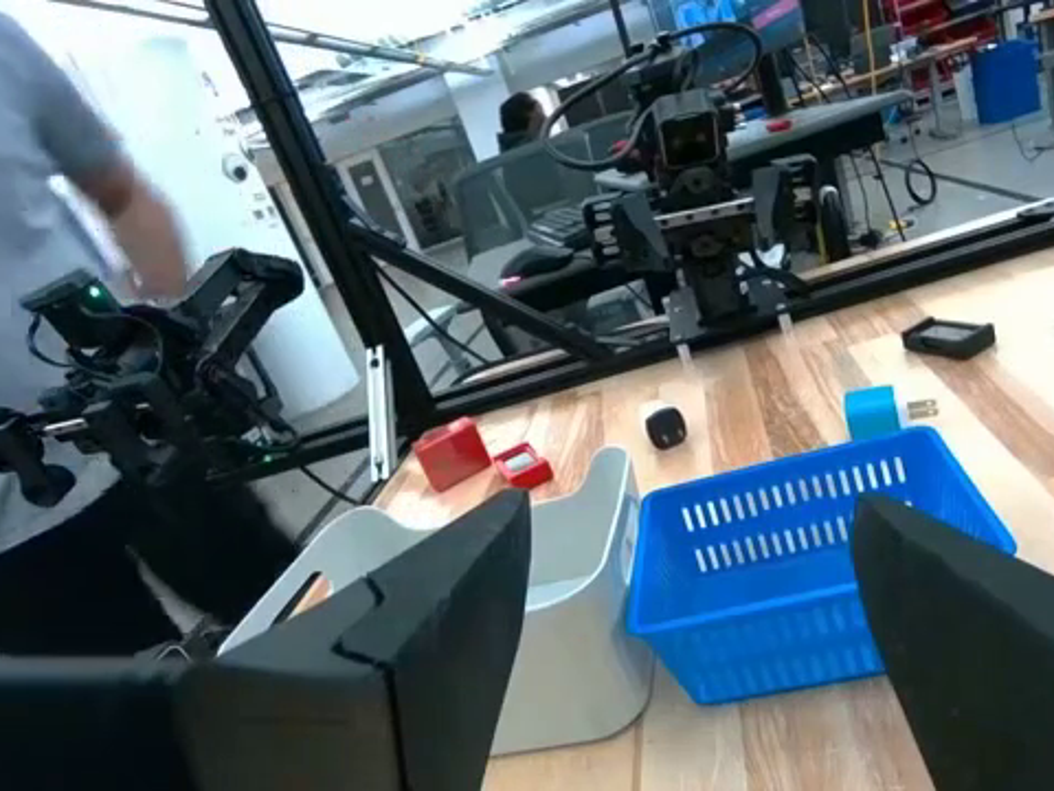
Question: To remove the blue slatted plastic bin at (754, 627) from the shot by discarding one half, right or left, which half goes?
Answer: right

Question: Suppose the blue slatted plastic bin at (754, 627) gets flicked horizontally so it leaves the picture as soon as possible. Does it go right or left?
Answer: right

